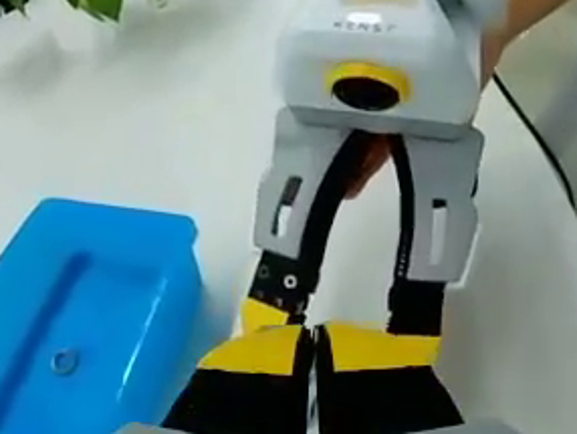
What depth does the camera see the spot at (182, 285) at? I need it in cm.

23.9 centimetres.

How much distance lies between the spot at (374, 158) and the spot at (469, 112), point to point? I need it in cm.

6.6 centimetres.

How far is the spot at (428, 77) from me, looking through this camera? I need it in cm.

12.3 centimetres.

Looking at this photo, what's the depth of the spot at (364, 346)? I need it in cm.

10.1 centimetres.

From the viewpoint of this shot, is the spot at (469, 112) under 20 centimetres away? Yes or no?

Yes.

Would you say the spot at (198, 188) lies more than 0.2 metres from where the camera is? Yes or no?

Yes.

